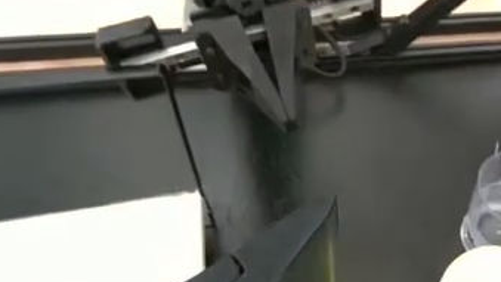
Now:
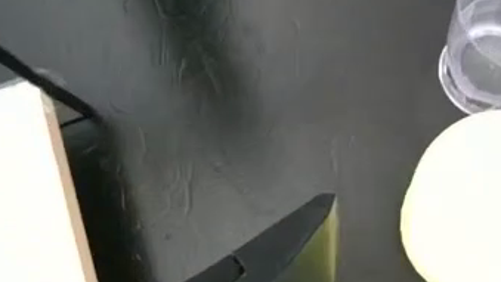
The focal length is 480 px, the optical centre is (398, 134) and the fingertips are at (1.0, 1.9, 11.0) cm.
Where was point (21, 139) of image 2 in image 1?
[184, 227]
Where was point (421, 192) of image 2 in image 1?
out of view
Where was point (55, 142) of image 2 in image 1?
[202, 233]
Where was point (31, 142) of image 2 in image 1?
[188, 229]
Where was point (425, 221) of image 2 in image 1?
out of view
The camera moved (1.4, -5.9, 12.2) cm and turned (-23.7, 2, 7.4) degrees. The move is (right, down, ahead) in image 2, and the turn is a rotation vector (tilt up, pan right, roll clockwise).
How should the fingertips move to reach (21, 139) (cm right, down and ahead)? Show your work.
Match in image 1: (184, 227)
Lens distortion: small
Without the rotation = (184, 227) rotated by (23.7, -2, -7.4) degrees = (166, 55)
Shift in x = 166 - 21 = 145 px
Pixels from centre = 166 - 398 = -232 px
Depth = (focal length · move right - pixels from centre · move ahead) / shift = (480 · 1.4 - (-232) · 12.2) / 145 = (672 - (-2830.4)) / 145 = 3502.4 / 145 = 24.2 cm
Right of the camera ≈ -19.3 cm
Down from the camera ≈ 0.3 cm
Offset = (right, down, depth) - fingertips = (-19.3, 0.3, 24.2) - (1.0, 1.9, 11.0) = (-20.3, -1.6, 13.2) cm
Between the fingers? no
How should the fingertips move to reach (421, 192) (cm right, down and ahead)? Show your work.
Match in image 1: out of view, so can't triangulate
Depth by eye ≈ 20.9 cm
Right of the camera = (x - centre x) · depth / focal length = (421 - 398) · 20.9 / 480 = 1.0 cm
Down from the camera = (y - centre y) · depth / focal length = (192 - 134) · 20.9 / 480 = 2.5 cm
Offset = (right, down, depth) - fingertips = (1.0, 2.5, 20.9) - (1.0, 1.9, 11.0) = (0.0, 0.6, 9.9) cm
Between the fingers? no
